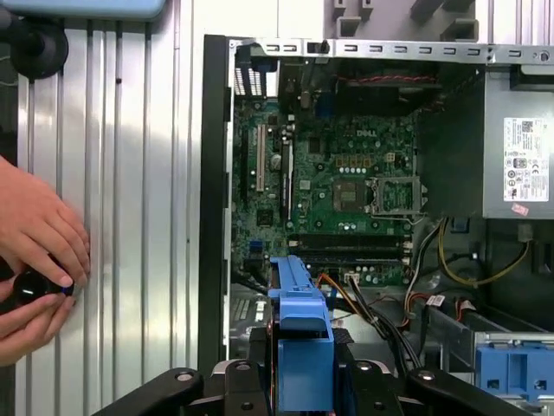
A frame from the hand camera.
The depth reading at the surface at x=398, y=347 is 0.379 metres.
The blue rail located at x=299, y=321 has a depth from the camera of 0.127 metres.
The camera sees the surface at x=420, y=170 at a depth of 0.453 metres.
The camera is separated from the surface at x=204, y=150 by 0.297 metres.
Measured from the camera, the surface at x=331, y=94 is 0.400 metres away.
